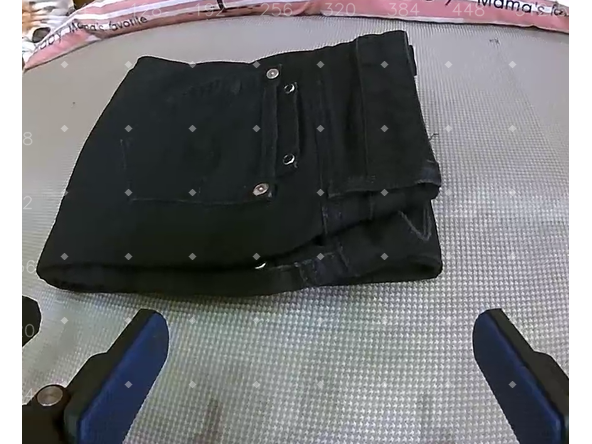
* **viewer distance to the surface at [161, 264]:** 20.6 centimetres
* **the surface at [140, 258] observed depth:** 21.0 centimetres
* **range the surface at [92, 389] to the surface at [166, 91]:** 27.0 centimetres
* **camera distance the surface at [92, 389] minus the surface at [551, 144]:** -17.5 centimetres
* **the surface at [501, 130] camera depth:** 26.5 centimetres
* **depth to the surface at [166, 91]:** 29.4 centimetres
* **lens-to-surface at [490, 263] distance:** 20.4 centimetres
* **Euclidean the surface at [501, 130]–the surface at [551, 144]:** 4.3 centimetres
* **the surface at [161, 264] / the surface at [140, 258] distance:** 1.5 centimetres
